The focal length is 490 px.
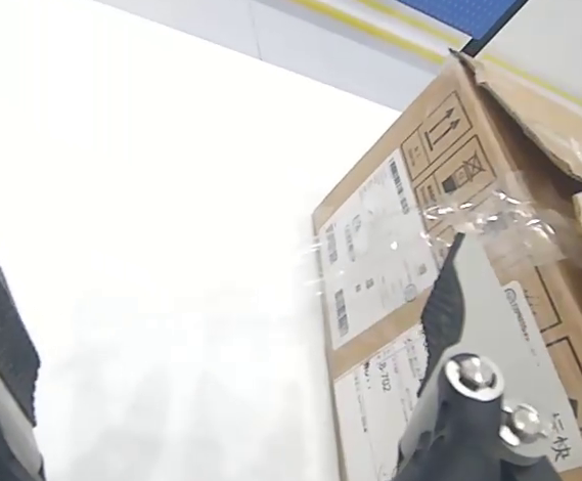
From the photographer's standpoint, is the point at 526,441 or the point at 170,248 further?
the point at 170,248

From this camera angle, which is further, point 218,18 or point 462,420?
point 218,18

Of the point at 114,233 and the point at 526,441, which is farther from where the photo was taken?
the point at 114,233

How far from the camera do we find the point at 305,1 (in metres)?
2.11

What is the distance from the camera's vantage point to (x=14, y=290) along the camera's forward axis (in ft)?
0.81

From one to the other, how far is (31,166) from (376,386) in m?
0.25

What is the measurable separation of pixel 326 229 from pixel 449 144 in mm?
123

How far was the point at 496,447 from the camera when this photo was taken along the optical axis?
77 millimetres

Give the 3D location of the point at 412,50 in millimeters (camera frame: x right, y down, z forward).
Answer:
(588, -922, 2433)

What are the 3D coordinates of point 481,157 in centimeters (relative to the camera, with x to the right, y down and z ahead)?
(9.6, -4.3, 26.4)

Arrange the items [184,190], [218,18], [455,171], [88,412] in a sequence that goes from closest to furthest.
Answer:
[88,412]
[455,171]
[184,190]
[218,18]

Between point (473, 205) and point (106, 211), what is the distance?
216mm

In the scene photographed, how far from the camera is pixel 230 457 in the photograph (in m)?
0.27

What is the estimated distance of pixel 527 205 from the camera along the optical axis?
9.34 inches

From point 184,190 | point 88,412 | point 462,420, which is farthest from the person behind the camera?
point 184,190

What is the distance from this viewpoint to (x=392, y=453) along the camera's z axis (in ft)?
0.88

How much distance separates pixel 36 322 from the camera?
0.807 feet

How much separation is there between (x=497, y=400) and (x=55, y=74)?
373mm

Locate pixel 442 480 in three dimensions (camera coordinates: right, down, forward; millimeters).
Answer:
(20, 32, 70)

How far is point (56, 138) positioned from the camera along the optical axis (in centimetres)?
31.6

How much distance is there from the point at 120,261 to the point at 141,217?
0.129 ft

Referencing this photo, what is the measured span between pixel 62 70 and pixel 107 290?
0.633ft

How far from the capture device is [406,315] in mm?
287
